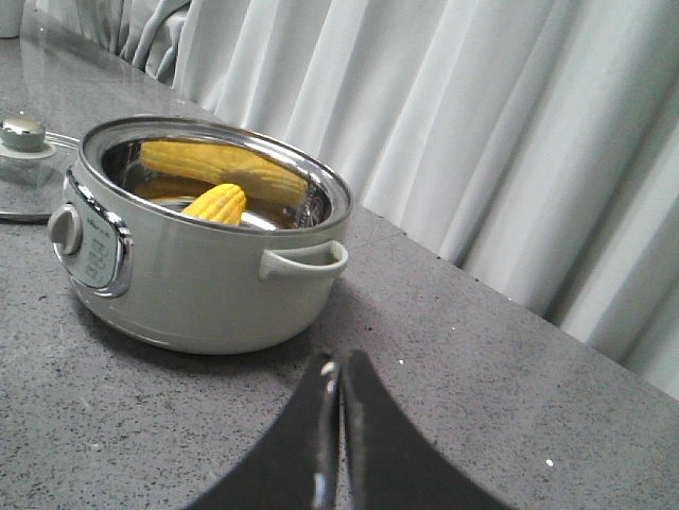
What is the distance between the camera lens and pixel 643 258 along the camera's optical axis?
24.13 inches

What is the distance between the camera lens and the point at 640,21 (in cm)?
55.7

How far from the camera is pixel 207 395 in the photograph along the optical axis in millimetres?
403

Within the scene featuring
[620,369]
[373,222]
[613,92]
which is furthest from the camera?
[373,222]

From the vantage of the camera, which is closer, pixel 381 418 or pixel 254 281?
pixel 381 418

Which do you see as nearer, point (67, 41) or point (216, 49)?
point (216, 49)

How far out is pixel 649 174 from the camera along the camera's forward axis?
1.971ft

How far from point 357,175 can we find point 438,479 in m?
0.766

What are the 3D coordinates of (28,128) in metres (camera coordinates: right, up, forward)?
(-0.368, 0.135, 0.611)

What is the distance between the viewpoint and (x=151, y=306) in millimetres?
387

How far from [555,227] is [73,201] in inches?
21.10

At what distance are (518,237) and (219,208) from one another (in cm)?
40.1

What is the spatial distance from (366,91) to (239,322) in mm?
505

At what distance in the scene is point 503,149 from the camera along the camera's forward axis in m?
0.674

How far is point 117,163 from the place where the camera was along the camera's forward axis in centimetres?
46.0

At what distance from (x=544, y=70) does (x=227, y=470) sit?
1.836 feet

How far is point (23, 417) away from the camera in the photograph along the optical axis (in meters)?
0.339

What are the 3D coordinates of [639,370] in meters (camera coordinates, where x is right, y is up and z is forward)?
(0.371, -0.158, 0.658)

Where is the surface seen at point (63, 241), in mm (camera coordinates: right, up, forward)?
(-209, 2, 389)

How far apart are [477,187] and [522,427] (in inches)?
12.87

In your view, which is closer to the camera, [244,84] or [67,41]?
[244,84]

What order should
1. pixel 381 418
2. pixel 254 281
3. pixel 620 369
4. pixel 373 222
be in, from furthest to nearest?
pixel 373 222 → pixel 620 369 → pixel 254 281 → pixel 381 418

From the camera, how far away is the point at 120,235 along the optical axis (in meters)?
0.368
